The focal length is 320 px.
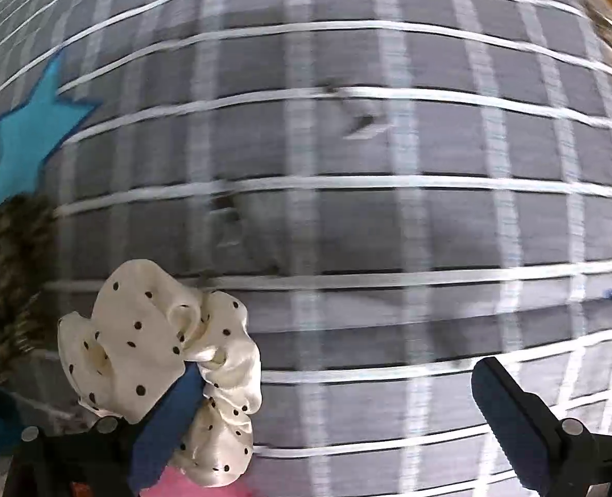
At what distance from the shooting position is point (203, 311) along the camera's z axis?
10.9 cm

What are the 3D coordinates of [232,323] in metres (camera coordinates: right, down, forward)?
(-0.026, 0.026, 0.108)

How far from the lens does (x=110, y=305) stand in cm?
9.7

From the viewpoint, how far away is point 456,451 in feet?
0.412

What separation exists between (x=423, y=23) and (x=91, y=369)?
0.685ft

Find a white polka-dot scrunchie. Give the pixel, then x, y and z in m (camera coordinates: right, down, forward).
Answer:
(159, 358), at (-0.049, 0.035, 0.092)

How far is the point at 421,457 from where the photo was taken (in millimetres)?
127

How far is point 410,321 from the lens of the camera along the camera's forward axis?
0.126 m

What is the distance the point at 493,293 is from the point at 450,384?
0.047 meters

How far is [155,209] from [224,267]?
43 millimetres

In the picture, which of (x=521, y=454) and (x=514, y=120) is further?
(x=514, y=120)

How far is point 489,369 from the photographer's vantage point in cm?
8.9

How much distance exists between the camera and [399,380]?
0.127m

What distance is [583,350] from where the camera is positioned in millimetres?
118

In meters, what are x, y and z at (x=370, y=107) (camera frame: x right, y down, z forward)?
(0.027, -0.062, 0.128)

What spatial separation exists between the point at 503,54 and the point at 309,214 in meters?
0.136

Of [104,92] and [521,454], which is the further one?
[104,92]

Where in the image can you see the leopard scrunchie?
(4, 273)
